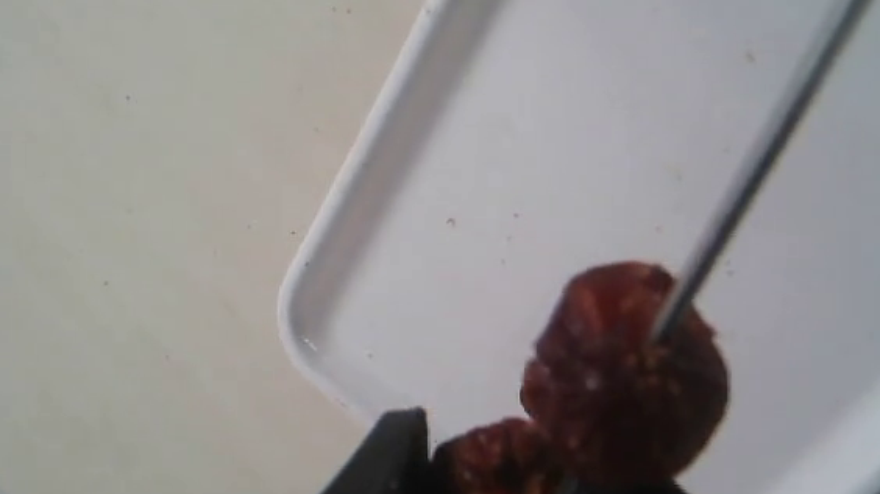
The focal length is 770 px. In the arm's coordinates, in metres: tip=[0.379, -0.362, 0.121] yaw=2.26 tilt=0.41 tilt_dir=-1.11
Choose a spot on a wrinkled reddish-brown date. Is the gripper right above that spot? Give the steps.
Wrinkled reddish-brown date: pixel (628, 409)
Where the gripper would land: (495, 462)
Offset right in the image: about 0.024 m
Offset up in the image: about 0.024 m
Image right, in the arm's axes = (cos(yaw), sin(yaw)) = (cos(2.26), sin(2.26)) = (-0.636, 0.772)
Image up, in the arm's axes = (-sin(yaw), cos(yaw)) = (-0.772, -0.636)
Move = offset right * image right + offset up * image up = 0.024 * (-0.636, 0.772) + 0.024 * (-0.772, -0.636) = (-0.034, 0.003) m
New position = tip + move = (0.379, -0.362) + (-0.034, 0.003) = (0.345, -0.359) m
Distance to move = sqrt((-0.034)^2 + 0.003^2) = 0.034 m
Lined up (within 0.02 m)? 0.034 >= 0.02, so no
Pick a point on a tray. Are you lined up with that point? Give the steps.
Tray: pixel (592, 67)
Where the gripper would land: (495, 462)
Offset right in the image: about -0.024 m, after correcting for the viewing angle (in raw pixels, the point is right of the landing spot)
Offset up in the image: about 0.057 m
Image right, in the arm's axes = (cos(yaw), sin(yaw)) = (cos(2.26), sin(2.26)) = (-0.636, 0.772)
Image up, in the arm's axes = (-sin(yaw), cos(yaw)) = (-0.772, -0.636)
Move = offset right * image right + offset up * image up = -0.024 * (-0.636, 0.772) + 0.057 * (-0.772, -0.636) = (-0.029, -0.055) m
New position = tip + move = (0.379, -0.362) + (-0.029, -0.055) = (0.350, -0.417) m
Distance to move = sqrt((-0.029)^2 + (-0.055)^2) = 0.062 m
Lined up (within 0.02 m)? 0.062 >= 0.02, so no
